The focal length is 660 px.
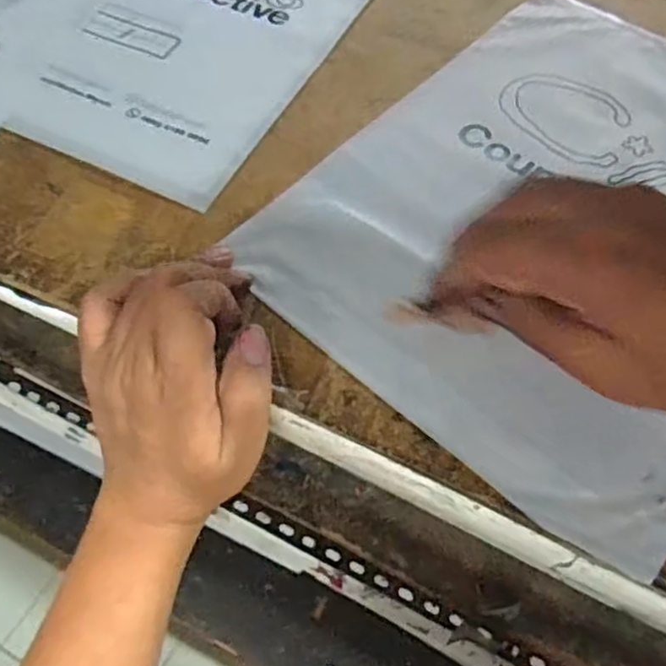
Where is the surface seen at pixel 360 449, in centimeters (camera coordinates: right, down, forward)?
(1.3, 5.5, 31.9)

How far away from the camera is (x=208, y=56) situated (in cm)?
44.9

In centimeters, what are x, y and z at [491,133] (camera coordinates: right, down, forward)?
(10.2, -12.9, 42.2)

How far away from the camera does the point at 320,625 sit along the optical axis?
3.152 feet

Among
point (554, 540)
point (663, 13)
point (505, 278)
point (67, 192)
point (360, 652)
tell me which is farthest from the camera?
point (360, 652)

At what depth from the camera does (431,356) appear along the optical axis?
338 millimetres

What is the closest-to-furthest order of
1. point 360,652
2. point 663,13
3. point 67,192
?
point 67,192, point 663,13, point 360,652

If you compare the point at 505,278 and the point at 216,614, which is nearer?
the point at 505,278

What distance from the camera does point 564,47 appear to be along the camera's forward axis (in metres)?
0.461

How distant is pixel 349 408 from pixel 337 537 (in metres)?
0.343

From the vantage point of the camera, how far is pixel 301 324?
1.133ft

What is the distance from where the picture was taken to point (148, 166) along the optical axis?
0.403 meters

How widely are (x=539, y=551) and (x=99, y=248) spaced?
10.98 inches

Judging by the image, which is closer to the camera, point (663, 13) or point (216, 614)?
point (663, 13)

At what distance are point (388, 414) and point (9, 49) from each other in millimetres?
364

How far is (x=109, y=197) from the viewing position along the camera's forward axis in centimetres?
39.4

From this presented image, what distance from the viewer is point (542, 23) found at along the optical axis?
473 millimetres

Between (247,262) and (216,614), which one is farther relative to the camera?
(216,614)

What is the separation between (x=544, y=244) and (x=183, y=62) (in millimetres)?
321

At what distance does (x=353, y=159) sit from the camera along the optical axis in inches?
15.70

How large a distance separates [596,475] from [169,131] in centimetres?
31.7

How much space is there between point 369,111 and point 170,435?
24.2 centimetres

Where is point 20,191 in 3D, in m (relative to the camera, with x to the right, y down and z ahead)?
(-0.186, -0.085, 0.395)
